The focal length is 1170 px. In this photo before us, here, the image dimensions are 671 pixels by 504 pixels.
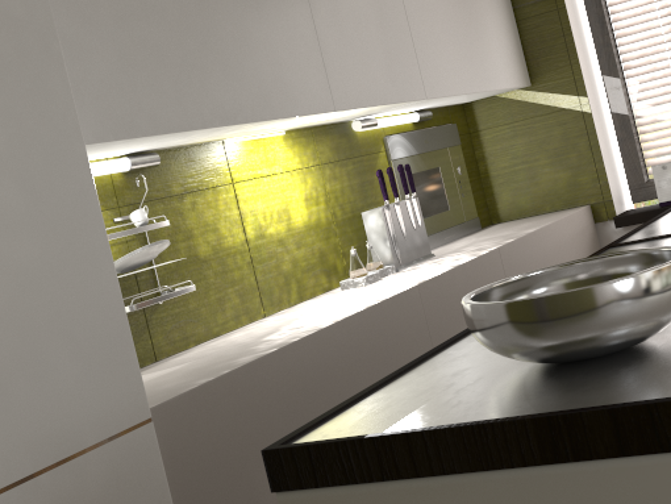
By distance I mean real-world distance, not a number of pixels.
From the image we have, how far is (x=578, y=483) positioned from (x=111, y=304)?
125cm

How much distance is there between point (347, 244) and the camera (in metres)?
4.01

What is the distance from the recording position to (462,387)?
60.4 inches

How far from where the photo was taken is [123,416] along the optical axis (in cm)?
226

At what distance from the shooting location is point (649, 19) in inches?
189

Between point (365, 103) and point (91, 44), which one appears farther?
point (365, 103)

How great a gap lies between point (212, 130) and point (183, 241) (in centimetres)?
40

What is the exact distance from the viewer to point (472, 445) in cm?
130

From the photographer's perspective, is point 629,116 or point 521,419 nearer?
point 521,419

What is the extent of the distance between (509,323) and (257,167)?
2.25 m

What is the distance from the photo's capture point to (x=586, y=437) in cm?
123

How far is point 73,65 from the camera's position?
8.21ft

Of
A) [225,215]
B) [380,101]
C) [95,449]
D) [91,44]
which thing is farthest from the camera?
[380,101]

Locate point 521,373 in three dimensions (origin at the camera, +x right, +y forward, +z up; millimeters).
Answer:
(244, 1529, -158)

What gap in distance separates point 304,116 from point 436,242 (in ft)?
4.59

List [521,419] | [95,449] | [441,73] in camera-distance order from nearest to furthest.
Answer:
[521,419] → [95,449] → [441,73]

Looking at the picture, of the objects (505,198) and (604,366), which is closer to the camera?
(604,366)

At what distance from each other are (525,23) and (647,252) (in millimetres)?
3396

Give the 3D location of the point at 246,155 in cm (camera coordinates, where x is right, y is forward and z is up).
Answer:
(-27, 359, 30)

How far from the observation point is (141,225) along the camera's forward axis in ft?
9.93

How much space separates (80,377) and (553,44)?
10.4ft

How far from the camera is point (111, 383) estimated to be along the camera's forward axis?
2.25 m

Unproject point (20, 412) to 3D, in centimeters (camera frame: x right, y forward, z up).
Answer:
(-54, 205, -27)
